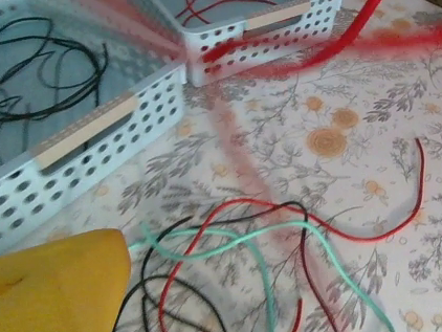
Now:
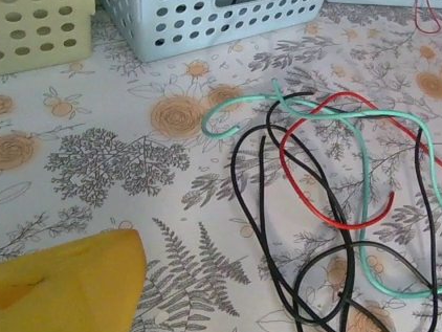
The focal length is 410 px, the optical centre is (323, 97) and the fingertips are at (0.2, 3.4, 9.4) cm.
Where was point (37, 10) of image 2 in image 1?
out of view
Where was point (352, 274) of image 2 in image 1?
out of view
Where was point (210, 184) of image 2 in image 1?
out of view
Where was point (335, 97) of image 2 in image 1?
[218, 210]
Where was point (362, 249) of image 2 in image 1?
out of view
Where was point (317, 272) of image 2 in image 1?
out of view
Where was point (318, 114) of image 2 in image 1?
[202, 239]
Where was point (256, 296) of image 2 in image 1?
out of view
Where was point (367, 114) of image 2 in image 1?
[257, 213]
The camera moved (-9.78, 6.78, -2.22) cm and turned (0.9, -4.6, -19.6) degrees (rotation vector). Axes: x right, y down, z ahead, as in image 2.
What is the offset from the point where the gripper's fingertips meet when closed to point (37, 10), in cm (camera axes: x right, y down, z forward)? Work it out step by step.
In image 1: out of view, so can't triangulate
Depth by eye ≈ 26.1 cm
Right of the camera ≈ -18.5 cm
Down from the camera ≈ -5.6 cm
Offset = (right, down, depth) − fingertips = (-18.5, -5.6, 26.1) − (0.2, 3.4, 9.4) = (-18.7, -9.0, 16.7) cm
If I closed now, would that point be between the fingertips? no
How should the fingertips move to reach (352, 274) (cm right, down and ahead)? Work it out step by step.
In image 1: out of view, so can't triangulate
Depth by eye ≈ 25.9 cm
Right of the camera = (x − centre x) × depth / focal length = (352 − 323) × 25.9 / 410 = 1.8 cm
Down from the camera = (y − centre y) × depth / focal length = (274 − 97) × 25.9 / 410 = 11.2 cm
Offset = (right, down, depth) − fingertips = (1.8, 11.2, 25.9) − (0.2, 3.4, 9.4) = (1.6, 7.8, 16.5) cm
If I closed now, would that point be between the fingertips? no
